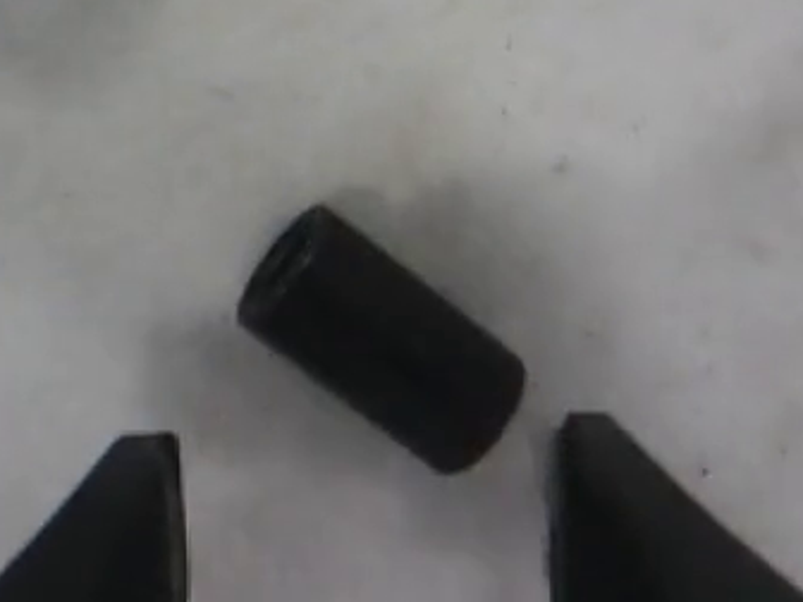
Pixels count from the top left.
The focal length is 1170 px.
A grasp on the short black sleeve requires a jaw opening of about 0.7 inches.
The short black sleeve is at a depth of 5.9 inches.
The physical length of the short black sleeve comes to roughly 1.6 inches.
